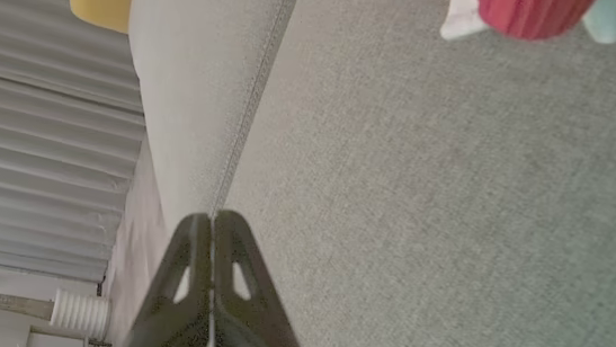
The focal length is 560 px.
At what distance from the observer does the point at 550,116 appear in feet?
0.558

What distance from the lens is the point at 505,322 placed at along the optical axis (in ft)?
0.547

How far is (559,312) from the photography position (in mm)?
154

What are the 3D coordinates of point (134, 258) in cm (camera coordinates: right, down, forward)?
(-97.6, 48.4, 302.4)

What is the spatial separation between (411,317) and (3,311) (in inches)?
147.20

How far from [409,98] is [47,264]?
4220 millimetres

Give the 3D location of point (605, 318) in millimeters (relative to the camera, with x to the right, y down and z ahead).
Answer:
(70, 35, 144)

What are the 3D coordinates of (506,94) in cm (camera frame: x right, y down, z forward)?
(6.0, -2.4, 18.6)

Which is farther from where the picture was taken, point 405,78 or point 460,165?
point 405,78

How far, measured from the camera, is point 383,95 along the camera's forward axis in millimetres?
246

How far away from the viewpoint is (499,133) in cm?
18.4

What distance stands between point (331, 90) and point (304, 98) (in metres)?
0.033

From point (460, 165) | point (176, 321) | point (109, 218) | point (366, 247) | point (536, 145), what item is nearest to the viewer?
point (176, 321)

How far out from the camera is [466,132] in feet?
0.643

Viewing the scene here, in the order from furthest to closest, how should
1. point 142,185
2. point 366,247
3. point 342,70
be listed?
point 142,185 → point 342,70 → point 366,247

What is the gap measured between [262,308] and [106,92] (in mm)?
3822

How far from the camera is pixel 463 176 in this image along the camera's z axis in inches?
7.60

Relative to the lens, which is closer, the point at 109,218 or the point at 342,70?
the point at 342,70

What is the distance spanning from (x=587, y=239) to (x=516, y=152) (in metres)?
0.035

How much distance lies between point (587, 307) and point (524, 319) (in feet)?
0.059

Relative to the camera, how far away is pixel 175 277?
0.084 m

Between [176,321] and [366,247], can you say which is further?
[366,247]

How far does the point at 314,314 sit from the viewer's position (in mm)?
249
